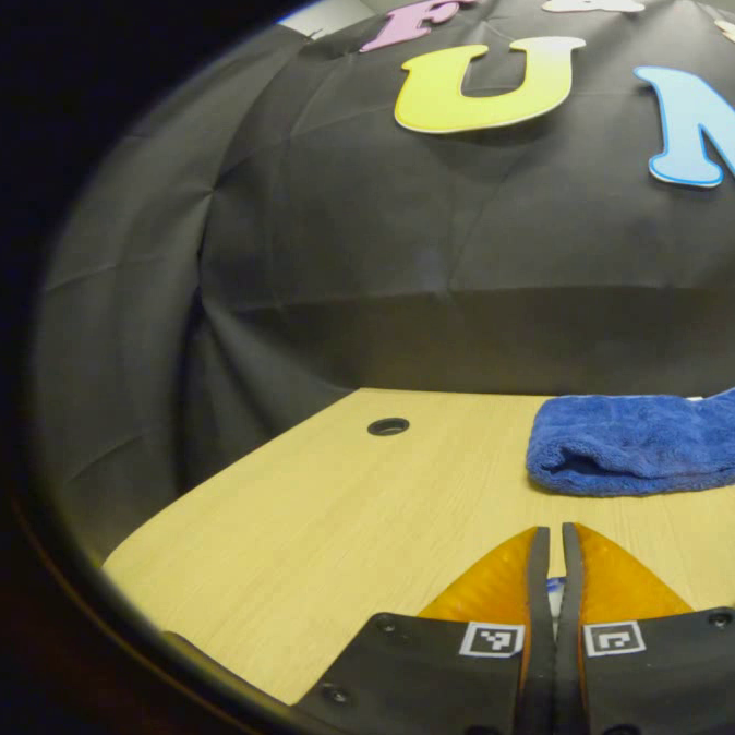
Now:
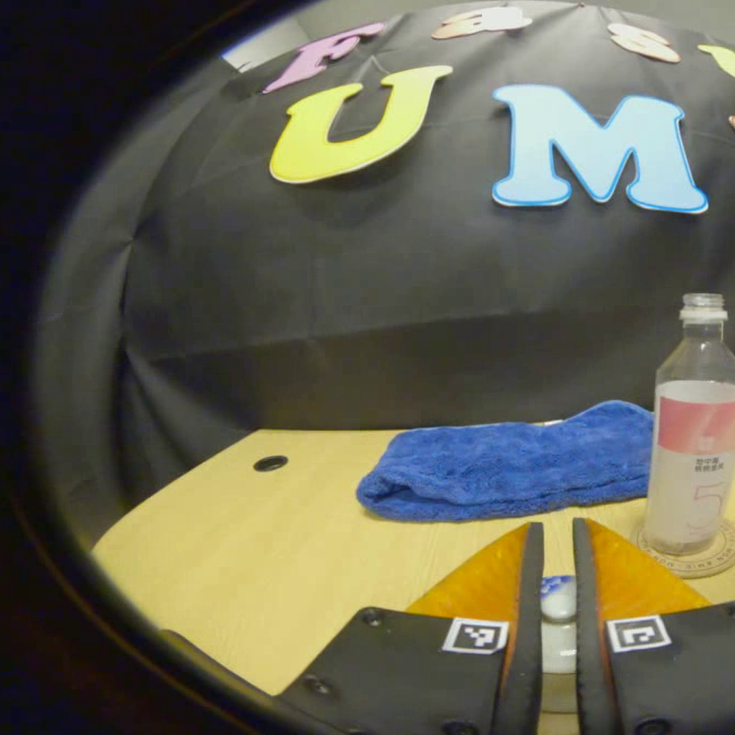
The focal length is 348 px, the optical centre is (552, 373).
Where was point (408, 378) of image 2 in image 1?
[551, 344]
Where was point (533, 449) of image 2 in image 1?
[702, 424]
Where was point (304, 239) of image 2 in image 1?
[439, 190]
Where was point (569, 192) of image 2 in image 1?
[721, 176]
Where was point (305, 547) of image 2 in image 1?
[468, 526]
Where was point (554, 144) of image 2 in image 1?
[702, 128]
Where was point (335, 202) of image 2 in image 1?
[475, 155]
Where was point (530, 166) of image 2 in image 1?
[683, 146]
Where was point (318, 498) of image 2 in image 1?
[465, 467]
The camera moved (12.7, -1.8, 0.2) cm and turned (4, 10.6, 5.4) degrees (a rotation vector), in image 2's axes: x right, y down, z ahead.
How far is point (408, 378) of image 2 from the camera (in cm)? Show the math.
Same point in image 1: (551, 344)
Lens distortion: too large to triangulate
Depth ≈ 52.4 cm
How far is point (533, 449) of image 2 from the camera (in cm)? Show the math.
Same point in image 1: (702, 424)
Lens distortion: too large to triangulate
Depth ≈ 39.0 cm
